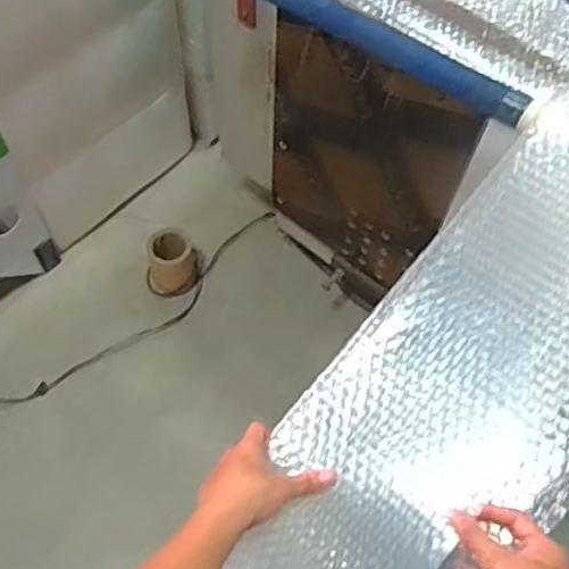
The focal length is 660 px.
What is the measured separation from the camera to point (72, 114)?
1.30 metres

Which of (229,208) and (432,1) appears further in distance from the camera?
(229,208)

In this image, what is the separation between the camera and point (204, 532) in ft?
1.60

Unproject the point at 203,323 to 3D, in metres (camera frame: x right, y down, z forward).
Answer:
(-0.183, 0.086, 1.481)

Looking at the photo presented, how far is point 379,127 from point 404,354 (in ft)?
1.67

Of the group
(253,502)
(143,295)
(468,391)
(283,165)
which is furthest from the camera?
(143,295)

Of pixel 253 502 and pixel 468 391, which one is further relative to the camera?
pixel 468 391

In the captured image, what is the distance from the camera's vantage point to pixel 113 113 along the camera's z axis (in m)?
1.39

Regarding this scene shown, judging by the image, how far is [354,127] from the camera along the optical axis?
3.568 ft

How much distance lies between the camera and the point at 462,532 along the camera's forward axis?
0.54 meters

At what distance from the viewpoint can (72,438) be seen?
51.36 inches

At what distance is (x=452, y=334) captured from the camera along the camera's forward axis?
0.61 meters

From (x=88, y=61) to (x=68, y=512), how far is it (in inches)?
34.49

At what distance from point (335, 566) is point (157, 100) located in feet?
3.85

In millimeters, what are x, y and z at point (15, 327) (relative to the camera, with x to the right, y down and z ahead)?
(-615, 98, 1463)

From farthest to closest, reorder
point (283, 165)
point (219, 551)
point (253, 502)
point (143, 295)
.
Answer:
point (143, 295), point (283, 165), point (253, 502), point (219, 551)

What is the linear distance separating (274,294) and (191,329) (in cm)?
20.4

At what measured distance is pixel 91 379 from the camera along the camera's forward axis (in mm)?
1388

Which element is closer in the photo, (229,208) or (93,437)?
(93,437)

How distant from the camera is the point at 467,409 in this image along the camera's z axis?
0.59 metres

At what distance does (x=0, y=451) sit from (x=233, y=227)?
29.12 inches

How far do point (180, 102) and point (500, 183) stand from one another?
1.07m

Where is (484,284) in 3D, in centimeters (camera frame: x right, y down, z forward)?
(18.1, -0.1, 62.4)
